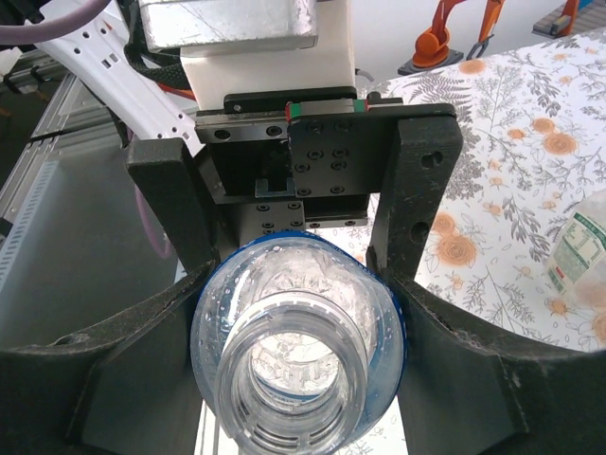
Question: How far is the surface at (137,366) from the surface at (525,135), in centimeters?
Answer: 60

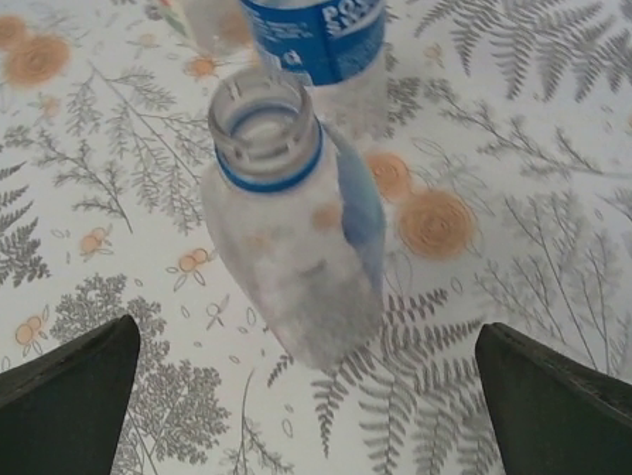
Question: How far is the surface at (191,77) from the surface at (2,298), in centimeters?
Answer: 18

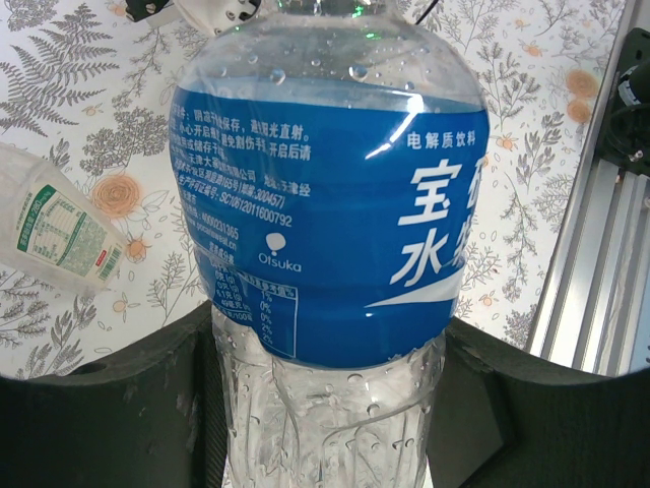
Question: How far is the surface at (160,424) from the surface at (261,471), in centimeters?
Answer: 4

